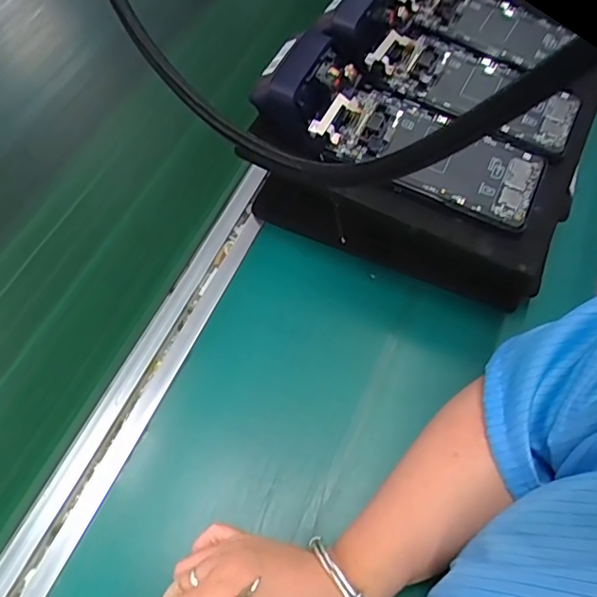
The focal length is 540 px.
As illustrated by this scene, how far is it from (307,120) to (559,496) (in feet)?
0.994

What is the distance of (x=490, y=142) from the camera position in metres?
0.422

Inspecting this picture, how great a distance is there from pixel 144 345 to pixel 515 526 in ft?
0.996

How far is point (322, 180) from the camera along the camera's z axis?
431mm

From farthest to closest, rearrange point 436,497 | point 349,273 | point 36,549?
point 349,273 → point 36,549 → point 436,497

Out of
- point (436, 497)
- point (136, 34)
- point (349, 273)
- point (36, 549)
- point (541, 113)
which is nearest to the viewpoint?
point (136, 34)

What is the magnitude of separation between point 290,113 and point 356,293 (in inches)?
7.18

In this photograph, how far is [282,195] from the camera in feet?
1.510

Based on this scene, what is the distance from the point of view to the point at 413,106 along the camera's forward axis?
0.441 metres

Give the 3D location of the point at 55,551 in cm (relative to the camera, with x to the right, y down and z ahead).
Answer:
(-16.9, 17.5, 37.8)

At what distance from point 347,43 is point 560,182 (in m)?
0.202

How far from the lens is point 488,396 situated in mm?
353

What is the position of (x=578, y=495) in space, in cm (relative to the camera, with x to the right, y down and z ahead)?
(13.3, 9.4, 25.9)

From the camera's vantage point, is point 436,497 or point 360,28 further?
point 360,28

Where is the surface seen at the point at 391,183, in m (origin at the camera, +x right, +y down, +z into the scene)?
(0.072, -0.088, 0.417)

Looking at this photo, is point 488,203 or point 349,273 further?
point 349,273

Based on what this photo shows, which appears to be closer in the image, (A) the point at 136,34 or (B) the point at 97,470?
(A) the point at 136,34

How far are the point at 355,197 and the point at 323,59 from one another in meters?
0.109

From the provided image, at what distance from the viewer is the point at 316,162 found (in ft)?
1.392

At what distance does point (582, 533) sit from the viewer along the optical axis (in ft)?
0.839

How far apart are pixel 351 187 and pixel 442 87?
0.111 m

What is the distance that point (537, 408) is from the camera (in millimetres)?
336

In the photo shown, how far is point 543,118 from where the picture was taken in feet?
1.415
